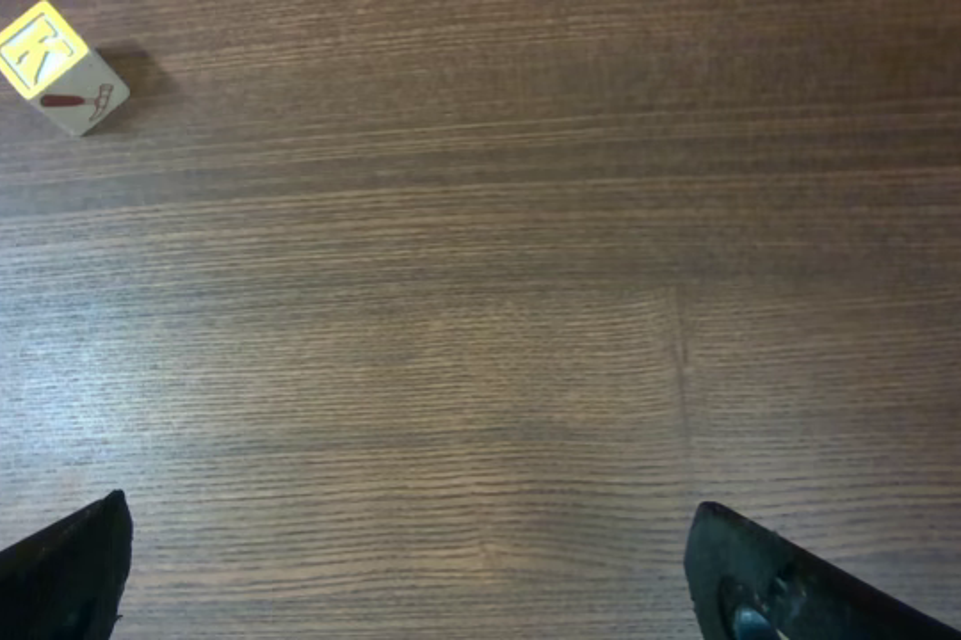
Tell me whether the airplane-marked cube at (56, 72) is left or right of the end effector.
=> Looks like left.
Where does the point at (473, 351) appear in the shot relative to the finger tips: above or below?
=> In the shot, the point at (473, 351) is above the finger tips.
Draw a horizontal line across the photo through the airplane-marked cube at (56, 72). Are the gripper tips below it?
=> Yes.
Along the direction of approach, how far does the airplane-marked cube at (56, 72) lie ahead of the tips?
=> Estimated 6.1 inches.
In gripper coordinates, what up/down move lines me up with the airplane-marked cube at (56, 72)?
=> It's 2.6 inches up in the gripper's frame.
